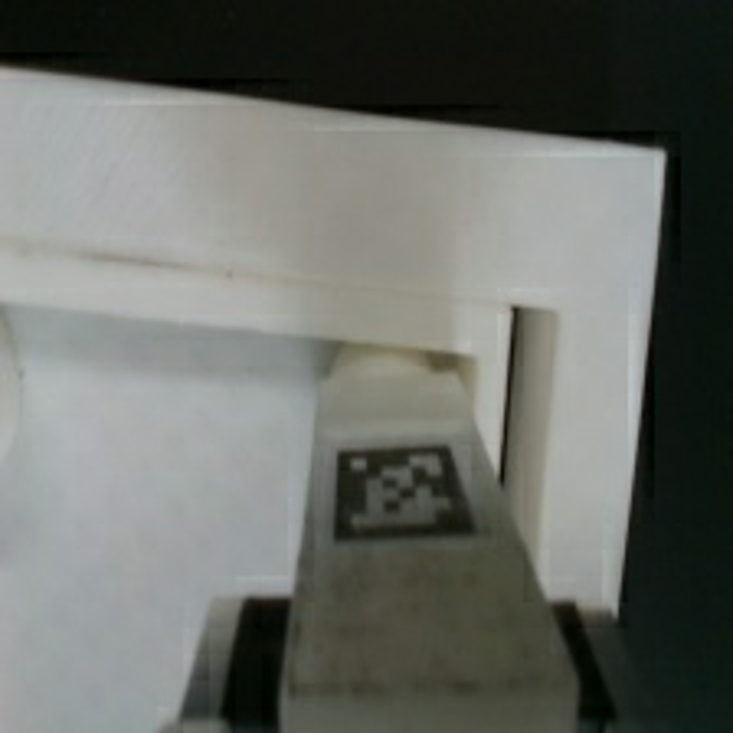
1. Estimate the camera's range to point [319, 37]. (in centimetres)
13.0 centimetres
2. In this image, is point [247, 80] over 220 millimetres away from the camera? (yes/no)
no
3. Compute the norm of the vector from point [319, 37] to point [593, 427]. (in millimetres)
84 millimetres
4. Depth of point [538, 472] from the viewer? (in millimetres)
120 millimetres
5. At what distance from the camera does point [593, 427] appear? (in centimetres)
11.7 centimetres
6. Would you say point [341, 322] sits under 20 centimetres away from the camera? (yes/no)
yes
